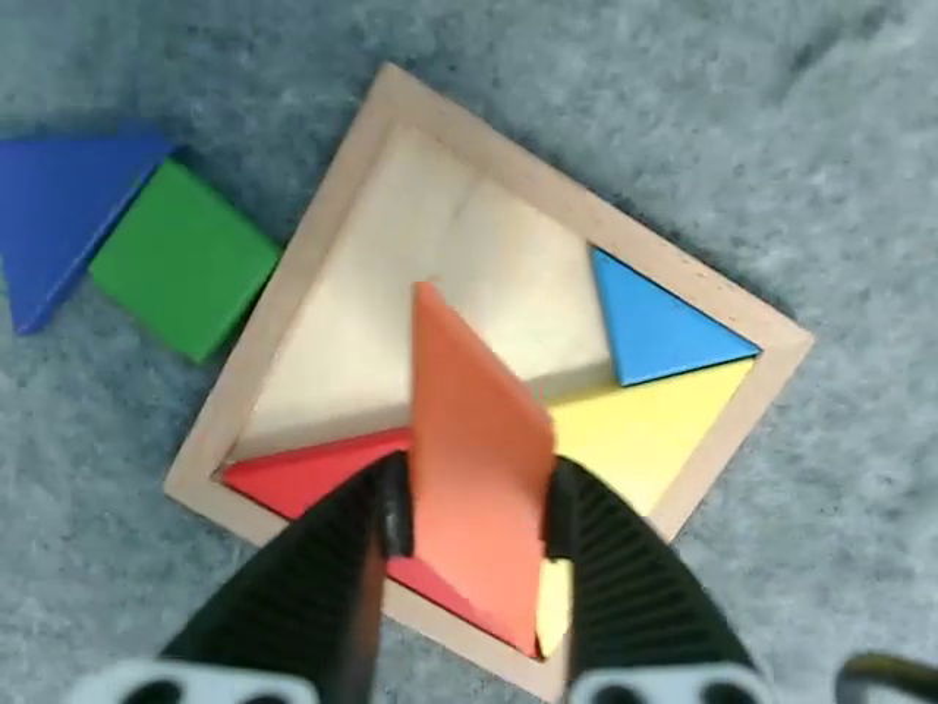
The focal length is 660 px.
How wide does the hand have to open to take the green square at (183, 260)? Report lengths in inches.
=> I'd put it at 1.4 inches.
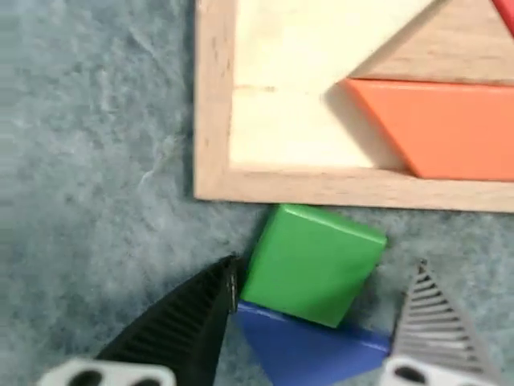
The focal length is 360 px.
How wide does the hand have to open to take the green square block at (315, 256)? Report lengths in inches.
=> I'd put it at 1.4 inches.
